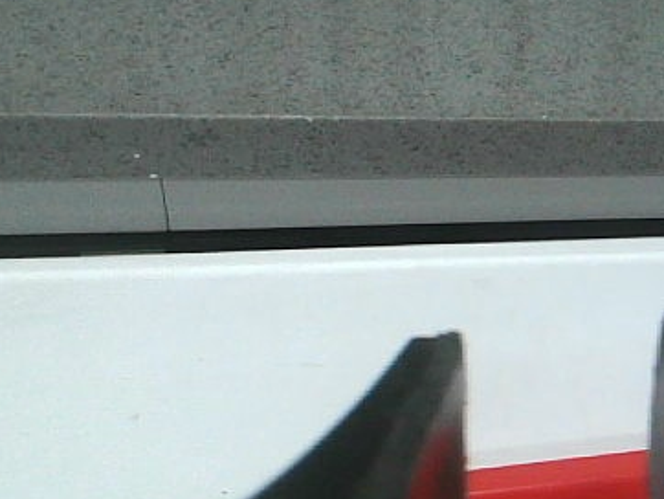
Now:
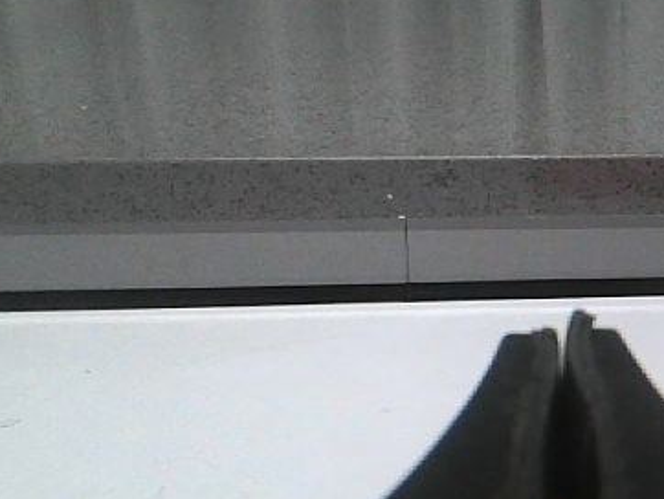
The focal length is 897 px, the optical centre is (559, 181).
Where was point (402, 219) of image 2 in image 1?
[155, 178]
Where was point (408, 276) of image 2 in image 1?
[168, 225]
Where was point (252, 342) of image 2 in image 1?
out of view
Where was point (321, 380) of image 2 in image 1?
[64, 376]
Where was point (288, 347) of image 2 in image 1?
[25, 326]
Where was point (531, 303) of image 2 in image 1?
[309, 256]
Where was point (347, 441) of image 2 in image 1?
[91, 464]
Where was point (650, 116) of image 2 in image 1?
[448, 45]
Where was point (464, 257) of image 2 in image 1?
[234, 207]
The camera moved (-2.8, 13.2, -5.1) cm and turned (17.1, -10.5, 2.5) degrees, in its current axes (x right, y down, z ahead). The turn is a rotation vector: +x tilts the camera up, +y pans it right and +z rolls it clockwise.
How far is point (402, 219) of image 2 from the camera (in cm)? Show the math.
In image 1: (155, 178)
Lens distortion: small
Corrected for the turn = (155, 178) rotated by (-17.1, 10.5, -2.5) degrees = (333, 460)
Disparity in y = 460 - 219 = 241 px
Pixels from centre = 460 - 181 = 279 px
Depth = (focal length × move down - pixels from centre × move ahead) / disparity = (897 × 13.2 - 279 × (-5.1)) / 241 = (11840.4 - (-1422.9)) / 241 = 13263.3 / 241 = 55.0 cm
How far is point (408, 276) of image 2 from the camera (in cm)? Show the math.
In image 1: (168, 225)
Lens distortion: small
Corrected for the turn = (168, 225) rotated by (-17.1, 10.5, -2.5) degrees = (342, 509)
Disparity in y = 509 - 276 = 233 px
Pixels from centre = 509 - 181 = 328 px
Depth = (focal length × move down - pixels from centre × move ahead) / disparity = (897 × 13.2 - 328 × (-5.1)) / 233 = (11840.4 - (-1672.8)) / 233 = 13513.2 / 233 = 58.0 cm
